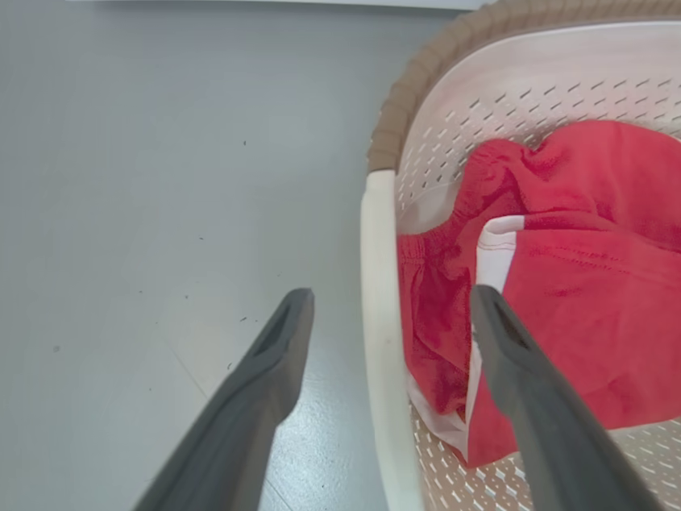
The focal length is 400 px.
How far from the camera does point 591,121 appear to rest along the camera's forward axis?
0.191m

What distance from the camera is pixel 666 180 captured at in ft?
0.614

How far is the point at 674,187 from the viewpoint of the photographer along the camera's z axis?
0.613 feet

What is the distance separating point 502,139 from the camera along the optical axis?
0.662 ft

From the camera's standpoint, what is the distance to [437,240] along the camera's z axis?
23.9 centimetres

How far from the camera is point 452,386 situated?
220 millimetres

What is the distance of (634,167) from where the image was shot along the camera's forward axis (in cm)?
19.0
